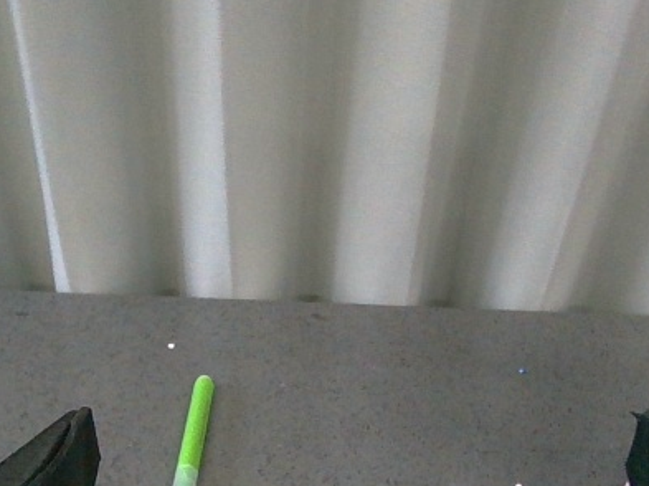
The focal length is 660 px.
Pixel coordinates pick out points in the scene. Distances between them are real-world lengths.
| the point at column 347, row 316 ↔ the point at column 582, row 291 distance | 10.2 inches |
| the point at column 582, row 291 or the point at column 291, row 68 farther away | the point at column 582, row 291 |
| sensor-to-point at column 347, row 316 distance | 25.0 inches |
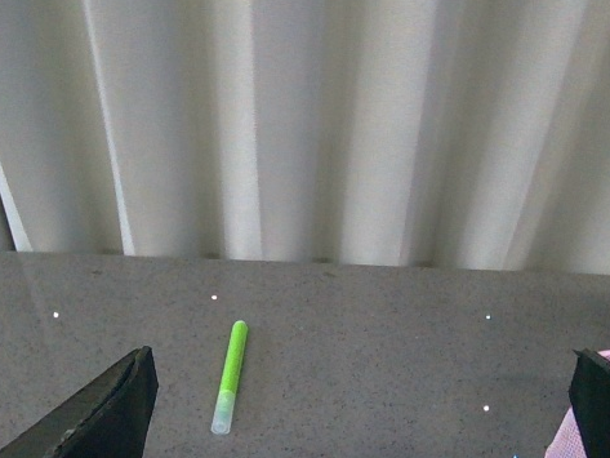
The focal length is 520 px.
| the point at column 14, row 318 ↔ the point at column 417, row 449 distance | 16.8 inches |
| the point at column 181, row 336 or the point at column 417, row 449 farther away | the point at column 181, row 336 |
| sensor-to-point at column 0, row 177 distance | 23.1 inches |
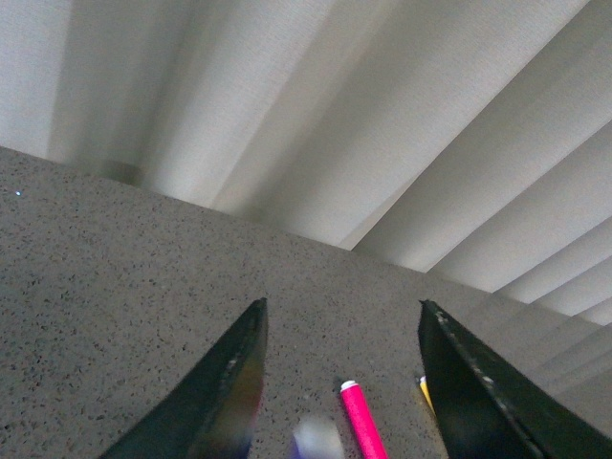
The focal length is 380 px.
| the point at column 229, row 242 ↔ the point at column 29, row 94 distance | 7.1 inches |
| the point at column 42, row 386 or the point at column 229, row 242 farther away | the point at column 229, row 242 |
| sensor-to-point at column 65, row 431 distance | 7.2 inches |
